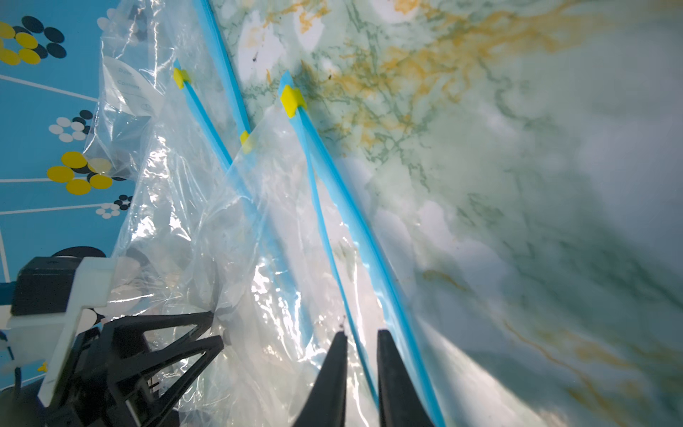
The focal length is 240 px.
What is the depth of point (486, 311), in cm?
8.8
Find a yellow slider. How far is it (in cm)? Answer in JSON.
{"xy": [292, 100], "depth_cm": 13.2}
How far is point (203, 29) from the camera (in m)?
0.199
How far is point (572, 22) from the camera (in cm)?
6.6
